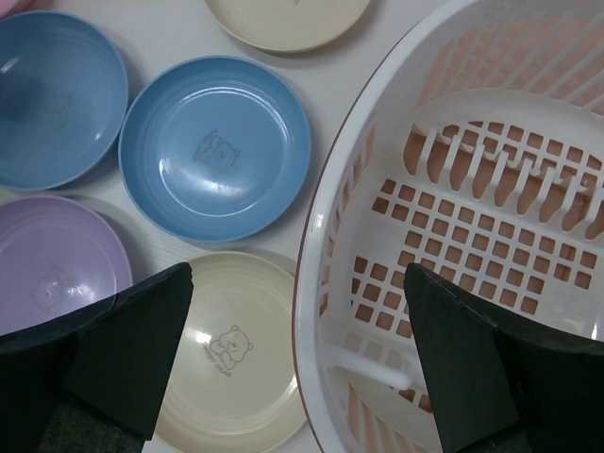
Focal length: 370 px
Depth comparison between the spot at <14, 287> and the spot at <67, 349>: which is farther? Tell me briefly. It's the spot at <14, 287>.
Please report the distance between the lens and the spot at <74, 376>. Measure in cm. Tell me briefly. 7.6 cm.
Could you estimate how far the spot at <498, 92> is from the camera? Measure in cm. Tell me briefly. Its depth is about 37.8 cm.
